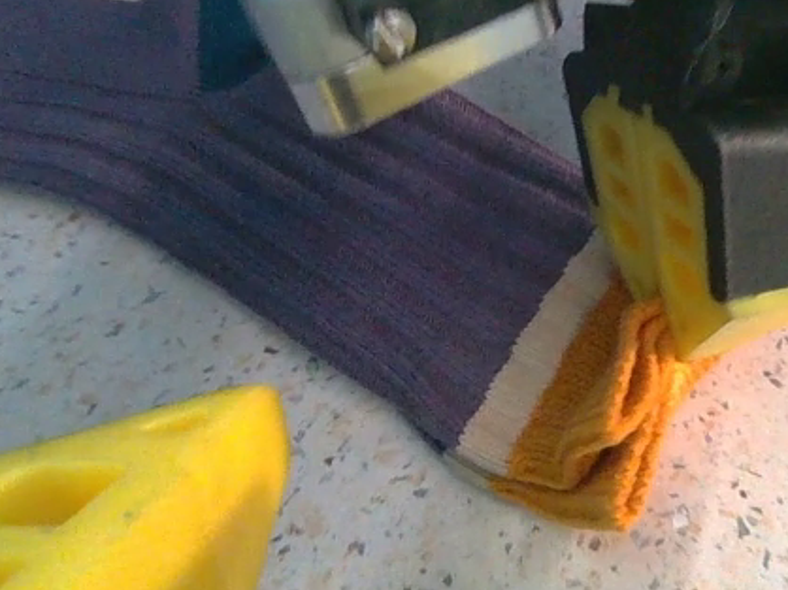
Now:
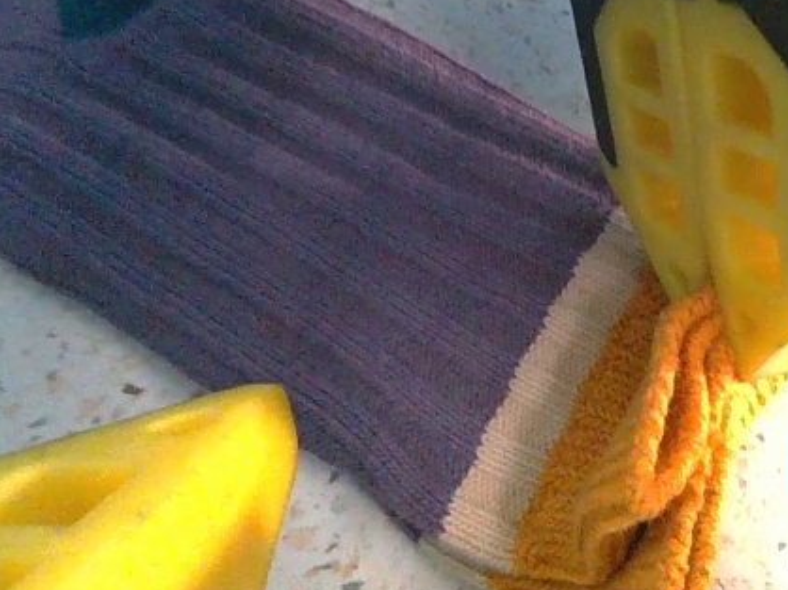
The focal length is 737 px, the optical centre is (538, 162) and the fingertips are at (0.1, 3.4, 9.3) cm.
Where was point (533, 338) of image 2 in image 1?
[531, 317]
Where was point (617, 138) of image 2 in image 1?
[598, 188]
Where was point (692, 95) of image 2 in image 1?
[643, 176]
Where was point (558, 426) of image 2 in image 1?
[546, 380]
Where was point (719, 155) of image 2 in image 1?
[660, 216]
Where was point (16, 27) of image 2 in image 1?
[170, 84]
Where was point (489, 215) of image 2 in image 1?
[504, 227]
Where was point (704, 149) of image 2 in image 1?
[651, 211]
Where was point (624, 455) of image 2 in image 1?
[599, 404]
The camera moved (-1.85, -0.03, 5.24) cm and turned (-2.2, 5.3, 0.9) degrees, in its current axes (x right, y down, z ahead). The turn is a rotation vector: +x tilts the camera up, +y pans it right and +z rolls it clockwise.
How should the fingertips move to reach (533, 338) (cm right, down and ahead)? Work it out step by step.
Same point in image 1: (531, 317)
Lens distortion: small
With the camera's turn undone = (531, 317) rotated by (2.2, -5.3, -0.9) degrees = (465, 289)
Disparity in x = 465 − 533 = -68 px
Pixels from centre = 465 − 538 = -73 px
Depth = (focal length × move right − pixels from centre × move ahead) ÷ disparity = (737 × (-1.85) − (-73) × 5.24) ÷ (-68) = (-1363.45 − (-382.52)) ÷ (-68) = -980.93 ÷ (-68) = 14.4 cm
Right of the camera = (x − centre x) × depth ÷ focal length = (533 − 538) × 14.4 ÷ 737 = -0.1 cm
Down from the camera = (y − centre y) × depth ÷ focal length = (338 − 162) × 14.4 ÷ 737 = 3.4 cm
Offset = (right, down, depth) − fingertips = (-0.1, 3.4, 14.4) − (0.1, 3.4, 9.3) = (-0.2, 0.0, 5.1) cm
Would the fingertips close on that exact spot? no
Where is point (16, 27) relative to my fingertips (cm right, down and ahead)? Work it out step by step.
Same point in image 1: (170, 84)
Lens distortion: small
With the camera's turn undone = (170, 84) rotated by (2.2, -5.3, -0.9) degrees = (77, 57)
Disparity in x = 77 − 16 = 61 px
Pixels from centre = 77 − 538 = -461 px
Depth = (focal length × move right − pixels from centre × move ahead) ÷ disparity = (737 × (-1.85) − (-461) × 5.24) ÷ 61 = (-1363.45 − (-2415.64)) ÷ 61 = 1052.19 ÷ 61 = 17.2 cm
Right of the camera ≈ -12.4 cm
Down from the camera ≈ -3.2 cm
Offset = (right, down, depth) − fingertips = (-12.4, -3.2, 17.2) − (0.1, 3.4, 9.3) = (-12.5, -6.6, 7.9) cm
Would the fingertips close on that exact spot? no
